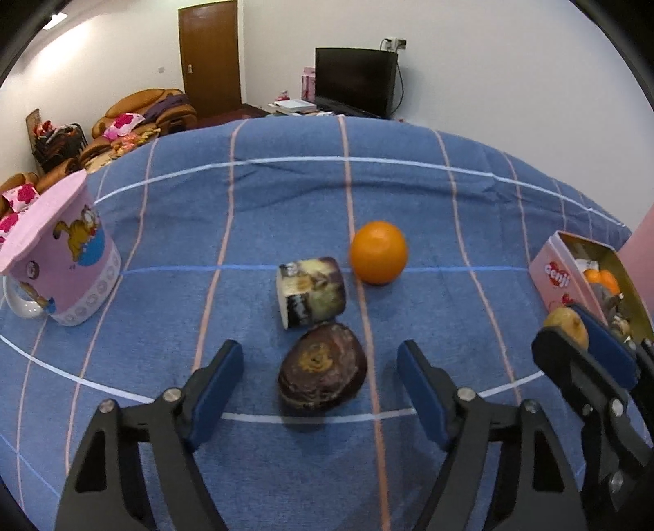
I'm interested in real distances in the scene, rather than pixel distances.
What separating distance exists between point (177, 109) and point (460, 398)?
3309 mm

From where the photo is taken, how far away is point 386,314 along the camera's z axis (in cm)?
14.2

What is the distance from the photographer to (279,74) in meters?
2.142

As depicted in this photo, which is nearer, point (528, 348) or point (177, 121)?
point (528, 348)

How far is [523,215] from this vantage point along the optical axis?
0.183m

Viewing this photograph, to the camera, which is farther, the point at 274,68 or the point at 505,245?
the point at 274,68

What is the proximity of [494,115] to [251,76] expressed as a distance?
3506mm

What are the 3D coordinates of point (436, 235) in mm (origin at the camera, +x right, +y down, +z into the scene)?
(92, -35, 180)

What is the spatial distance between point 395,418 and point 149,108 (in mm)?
3681

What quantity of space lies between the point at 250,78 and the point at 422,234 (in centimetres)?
412.7

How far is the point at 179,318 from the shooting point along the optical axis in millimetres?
131

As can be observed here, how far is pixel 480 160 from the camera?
18.3 cm

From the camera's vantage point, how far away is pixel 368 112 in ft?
4.179

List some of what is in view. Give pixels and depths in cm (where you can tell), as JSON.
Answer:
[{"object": "pink Garfield mug", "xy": [70, 262]}, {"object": "dark purple-brown fruit", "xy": [323, 378], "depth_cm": 9.4}, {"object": "orange", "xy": [378, 252], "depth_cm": 13.8}, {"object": "pink tin", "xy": [556, 278]}]

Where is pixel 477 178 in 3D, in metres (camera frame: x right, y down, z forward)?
(0.143, -0.091, 0.180)

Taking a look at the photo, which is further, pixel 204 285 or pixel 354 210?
pixel 354 210

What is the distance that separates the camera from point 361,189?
7.11 inches

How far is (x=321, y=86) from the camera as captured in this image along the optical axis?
1.477m
